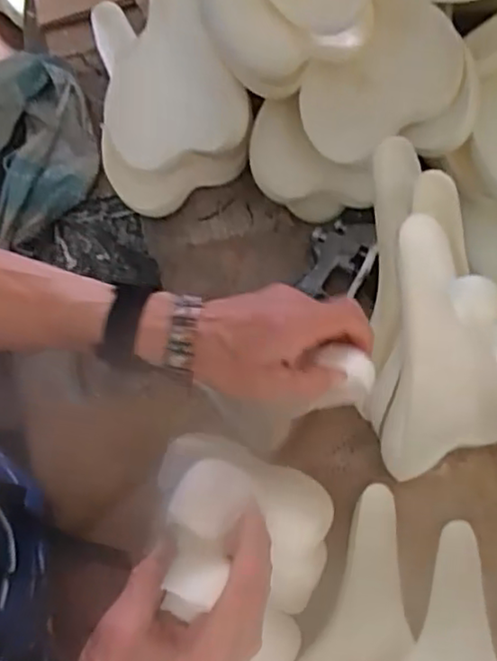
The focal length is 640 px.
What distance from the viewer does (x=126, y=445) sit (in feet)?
2.466

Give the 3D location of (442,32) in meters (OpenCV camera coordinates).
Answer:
(0.182, -0.264, 0.619)

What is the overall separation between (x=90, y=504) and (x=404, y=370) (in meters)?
0.392

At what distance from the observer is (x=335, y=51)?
25.06 inches

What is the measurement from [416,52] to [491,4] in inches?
4.09

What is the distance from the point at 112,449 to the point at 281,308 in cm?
39.1

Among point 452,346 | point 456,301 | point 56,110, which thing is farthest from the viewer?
point 56,110

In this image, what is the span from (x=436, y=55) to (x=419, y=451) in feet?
1.207

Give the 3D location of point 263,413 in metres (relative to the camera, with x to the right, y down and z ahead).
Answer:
(0.018, 0.091, 0.671)

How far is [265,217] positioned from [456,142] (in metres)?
0.231

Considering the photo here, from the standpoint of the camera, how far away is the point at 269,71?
629mm

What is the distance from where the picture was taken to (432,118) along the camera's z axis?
0.635m

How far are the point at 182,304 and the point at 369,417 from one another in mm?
260

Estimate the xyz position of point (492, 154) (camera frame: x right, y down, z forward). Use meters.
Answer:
(0.235, -0.163, 0.617)

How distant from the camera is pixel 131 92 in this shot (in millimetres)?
770

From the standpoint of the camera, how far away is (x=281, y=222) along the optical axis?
2.495 feet

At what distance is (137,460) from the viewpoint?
738 mm

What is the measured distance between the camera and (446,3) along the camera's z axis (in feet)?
2.044

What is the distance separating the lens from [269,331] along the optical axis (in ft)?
1.445

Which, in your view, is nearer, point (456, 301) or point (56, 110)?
point (456, 301)

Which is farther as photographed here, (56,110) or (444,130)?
(56,110)

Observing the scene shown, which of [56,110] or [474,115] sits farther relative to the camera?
[56,110]

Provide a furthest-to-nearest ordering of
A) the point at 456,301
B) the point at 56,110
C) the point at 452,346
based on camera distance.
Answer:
the point at 56,110, the point at 452,346, the point at 456,301
